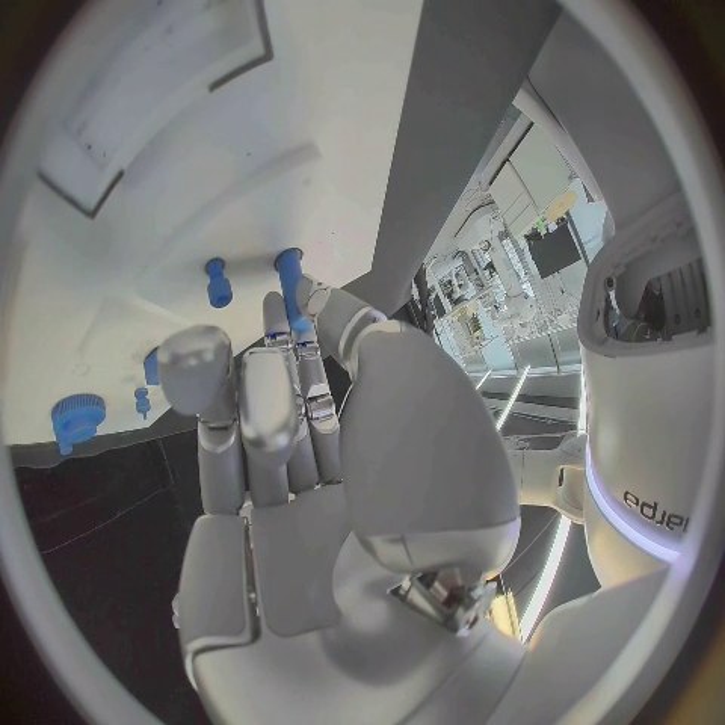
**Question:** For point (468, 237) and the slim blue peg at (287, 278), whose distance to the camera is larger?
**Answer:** point (468, 237)

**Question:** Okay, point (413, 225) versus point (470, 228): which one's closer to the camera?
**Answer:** point (413, 225)

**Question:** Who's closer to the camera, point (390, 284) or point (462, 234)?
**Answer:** point (390, 284)

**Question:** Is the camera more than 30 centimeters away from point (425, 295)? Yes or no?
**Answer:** yes

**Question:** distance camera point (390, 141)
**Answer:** roughly 9.6 centimeters

